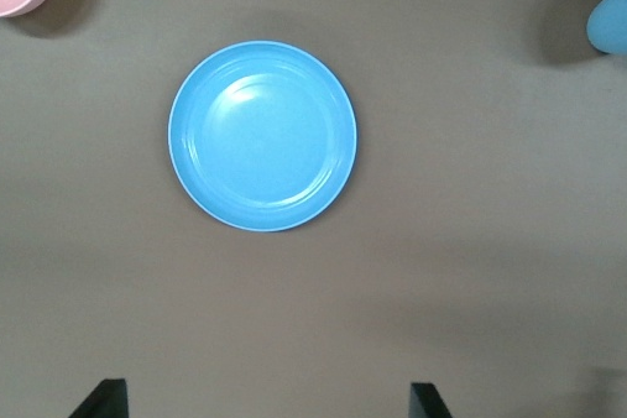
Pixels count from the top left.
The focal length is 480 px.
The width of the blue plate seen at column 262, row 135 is 20.2 cm.
